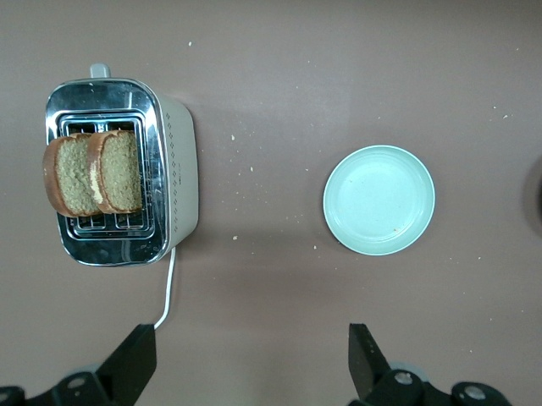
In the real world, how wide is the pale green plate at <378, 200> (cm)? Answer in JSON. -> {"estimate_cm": 20.1}
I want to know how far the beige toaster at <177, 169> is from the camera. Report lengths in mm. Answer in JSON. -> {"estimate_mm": 475}
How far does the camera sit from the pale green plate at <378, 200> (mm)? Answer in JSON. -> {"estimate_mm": 598}
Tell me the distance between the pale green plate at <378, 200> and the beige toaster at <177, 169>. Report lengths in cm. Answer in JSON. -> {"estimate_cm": 35.6}
